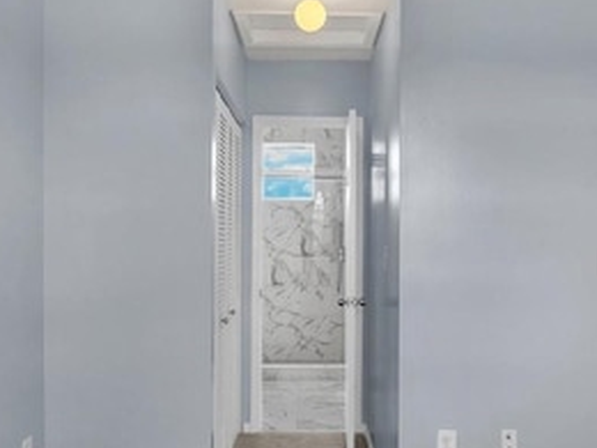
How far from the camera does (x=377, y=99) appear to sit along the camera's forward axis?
4174mm

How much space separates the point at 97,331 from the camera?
319 cm

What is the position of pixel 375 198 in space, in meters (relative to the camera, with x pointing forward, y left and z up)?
(4.23, -0.46, 0.14)

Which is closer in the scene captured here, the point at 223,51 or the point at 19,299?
the point at 19,299

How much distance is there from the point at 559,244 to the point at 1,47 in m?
2.42

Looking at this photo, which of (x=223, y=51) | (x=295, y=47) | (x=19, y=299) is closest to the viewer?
(x=19, y=299)

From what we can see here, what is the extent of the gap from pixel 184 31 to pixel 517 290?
1866 mm

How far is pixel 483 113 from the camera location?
10.5 ft

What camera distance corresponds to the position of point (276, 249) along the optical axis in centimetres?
768

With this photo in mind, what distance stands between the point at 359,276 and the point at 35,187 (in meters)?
1.96

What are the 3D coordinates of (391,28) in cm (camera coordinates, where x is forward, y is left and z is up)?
(354, -46, 94)

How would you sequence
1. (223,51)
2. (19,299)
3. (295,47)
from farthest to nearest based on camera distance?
(295,47), (223,51), (19,299)

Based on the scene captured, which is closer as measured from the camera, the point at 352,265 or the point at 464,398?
the point at 464,398

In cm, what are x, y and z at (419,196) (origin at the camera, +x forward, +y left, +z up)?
(318, -54, 12)

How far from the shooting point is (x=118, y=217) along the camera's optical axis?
321 centimetres

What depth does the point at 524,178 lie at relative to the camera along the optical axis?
3169 mm

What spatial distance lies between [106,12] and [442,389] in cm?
222

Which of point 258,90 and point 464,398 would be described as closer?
point 464,398

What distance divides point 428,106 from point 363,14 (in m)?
0.90

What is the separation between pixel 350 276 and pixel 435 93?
1439mm

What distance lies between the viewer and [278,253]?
767 cm

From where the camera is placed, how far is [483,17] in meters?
3.21

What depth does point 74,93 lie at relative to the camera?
324cm
